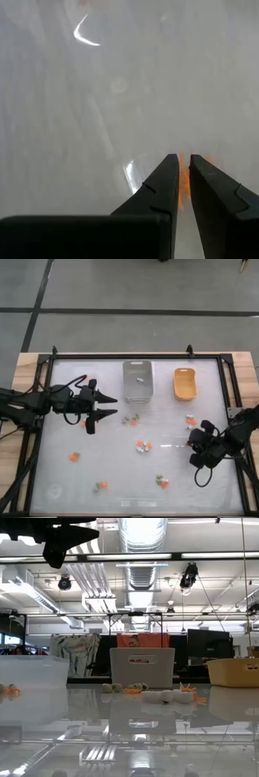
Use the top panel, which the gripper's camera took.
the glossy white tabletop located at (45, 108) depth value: 16.7 cm
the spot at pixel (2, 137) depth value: 16.7 cm
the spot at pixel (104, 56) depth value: 16.9 cm
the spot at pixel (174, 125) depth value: 14.8 cm
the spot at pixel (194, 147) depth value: 14.2 cm
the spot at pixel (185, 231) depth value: 13.1 cm
